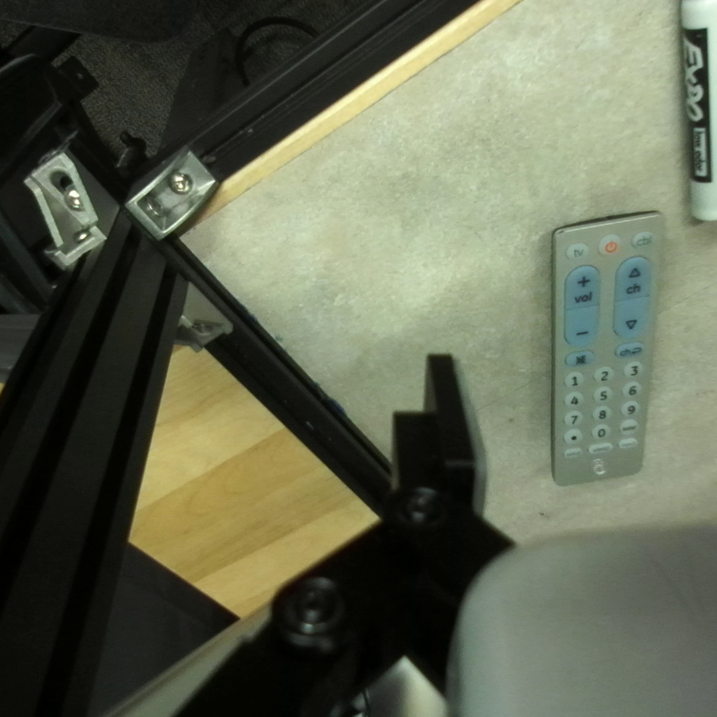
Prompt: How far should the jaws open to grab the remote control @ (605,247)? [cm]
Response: 5 centimeters

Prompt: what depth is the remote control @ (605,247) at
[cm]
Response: 31 centimeters

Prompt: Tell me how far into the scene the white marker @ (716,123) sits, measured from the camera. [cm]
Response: 28 centimeters

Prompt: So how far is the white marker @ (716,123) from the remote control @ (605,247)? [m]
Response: 0.06 meters

